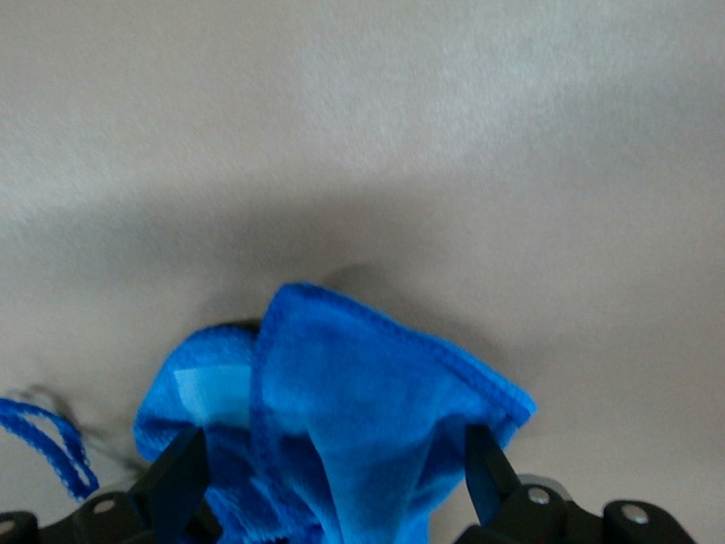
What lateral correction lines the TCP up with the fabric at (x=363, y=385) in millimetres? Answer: 10 mm to the right.
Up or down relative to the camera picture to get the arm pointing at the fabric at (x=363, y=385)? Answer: Up.
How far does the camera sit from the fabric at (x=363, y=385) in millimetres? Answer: 137 mm.
